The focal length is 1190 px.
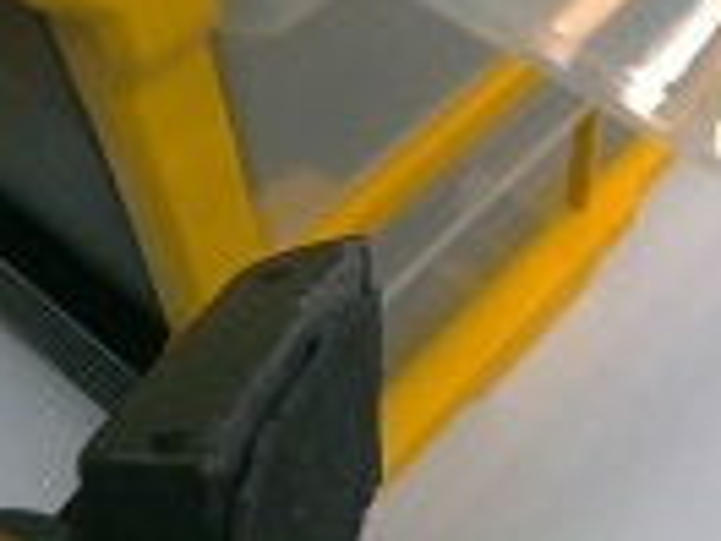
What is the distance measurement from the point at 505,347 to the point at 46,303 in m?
0.130

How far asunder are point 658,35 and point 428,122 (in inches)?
5.40

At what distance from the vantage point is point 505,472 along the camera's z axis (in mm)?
349

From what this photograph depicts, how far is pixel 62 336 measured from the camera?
0.293 m

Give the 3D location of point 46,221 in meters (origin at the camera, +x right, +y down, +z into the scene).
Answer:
(-0.061, -0.010, 0.257)

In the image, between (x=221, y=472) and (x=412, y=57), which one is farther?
(x=412, y=57)

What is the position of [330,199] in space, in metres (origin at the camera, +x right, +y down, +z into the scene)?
(-0.005, -0.015, 0.249)

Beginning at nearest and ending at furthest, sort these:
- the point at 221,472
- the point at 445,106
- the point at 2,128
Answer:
the point at 221,472 < the point at 2,128 < the point at 445,106

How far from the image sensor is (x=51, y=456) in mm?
365

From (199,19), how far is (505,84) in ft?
0.370

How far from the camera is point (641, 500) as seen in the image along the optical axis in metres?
0.341

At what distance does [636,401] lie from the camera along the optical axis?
35.8cm

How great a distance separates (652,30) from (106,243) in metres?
0.137

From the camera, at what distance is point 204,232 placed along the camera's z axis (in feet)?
0.703

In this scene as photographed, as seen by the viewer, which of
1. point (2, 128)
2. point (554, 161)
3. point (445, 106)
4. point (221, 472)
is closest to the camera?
point (221, 472)

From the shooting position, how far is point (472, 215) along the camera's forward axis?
11.29 inches

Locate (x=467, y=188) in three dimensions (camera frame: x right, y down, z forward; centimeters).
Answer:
(2.6, -1.9, 28.2)

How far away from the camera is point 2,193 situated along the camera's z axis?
0.268 meters

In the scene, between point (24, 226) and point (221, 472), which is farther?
point (24, 226)

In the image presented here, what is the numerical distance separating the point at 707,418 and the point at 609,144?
3.58 inches

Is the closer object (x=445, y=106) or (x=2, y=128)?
(x=2, y=128)

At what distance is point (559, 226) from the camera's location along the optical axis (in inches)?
14.33

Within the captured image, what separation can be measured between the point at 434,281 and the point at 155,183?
13.2 cm
